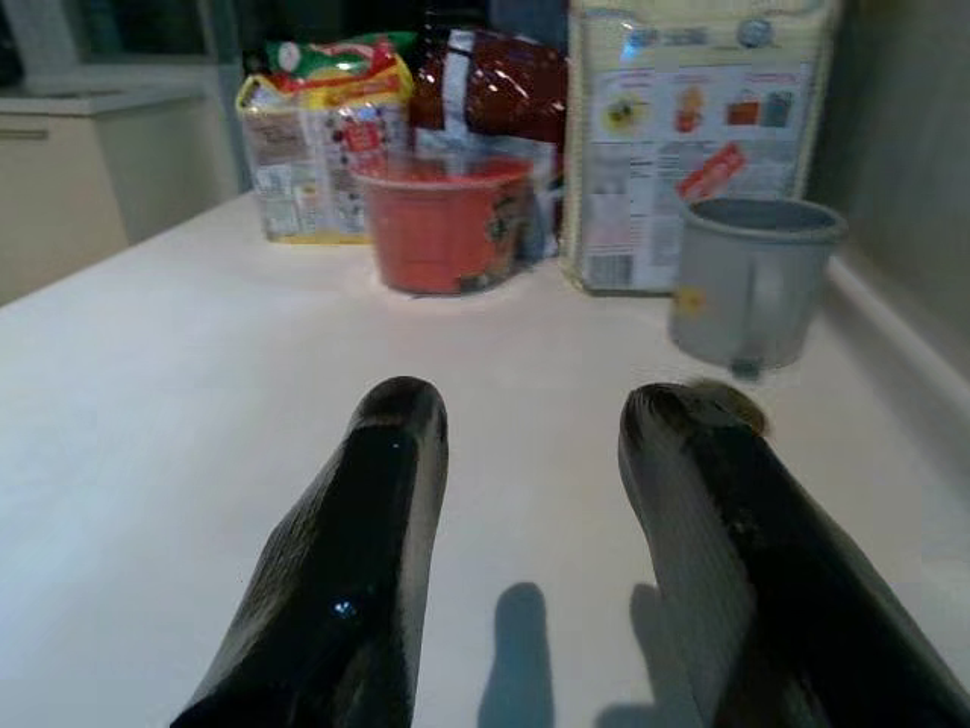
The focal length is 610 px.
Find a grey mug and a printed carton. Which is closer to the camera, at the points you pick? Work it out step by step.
Grey mug: pixel (754, 282), depth ≈ 30.7 cm
Printed carton: pixel (702, 135), depth ≈ 37.2 cm
Depths: 30.7 < 37.2
Answer: grey mug
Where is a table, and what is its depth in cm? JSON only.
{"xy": [182, 396], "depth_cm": 32.3}
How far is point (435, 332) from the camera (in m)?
0.386
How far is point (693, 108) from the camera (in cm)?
36.5
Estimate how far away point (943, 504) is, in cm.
23.6
